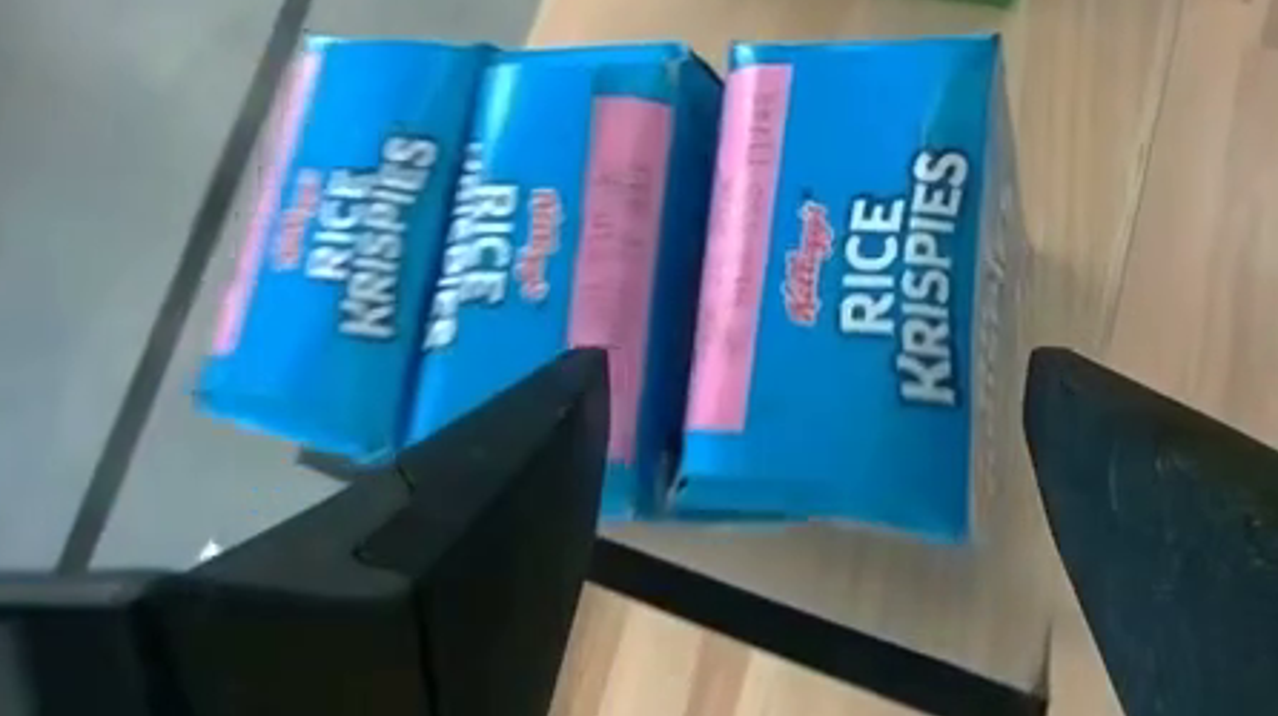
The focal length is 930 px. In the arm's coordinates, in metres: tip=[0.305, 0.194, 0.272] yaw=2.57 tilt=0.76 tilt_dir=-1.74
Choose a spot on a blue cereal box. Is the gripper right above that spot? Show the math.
Blue cereal box: pixel (858, 290)
Spot straight below the gripper: (851, 404)
Error right in the image ≈ 0.001 m
Error up in the image ≈ 0.015 m
Image right, in the arm's axes = (cos(yaw), sin(yaw)) = (cos(2.57), sin(2.57)) = (-0.841, 0.541)
Image up, in the arm's axes = (-sin(yaw), cos(yaw)) = (-0.541, -0.841)
Move = error right × image right + error up × image up = 0.001 × (-0.841, 0.541) + 0.015 × (-0.541, -0.841) = (-0.009, -0.012) m
Target = tip + move = (0.305, 0.194) + (-0.009, -0.012) = (0.296, 0.182) m
Distance to move = √((-0.009)² + (-0.012)²) = 0.015 m
Lined up (within 0.02 m)? 0.015 < 0.02, so yes
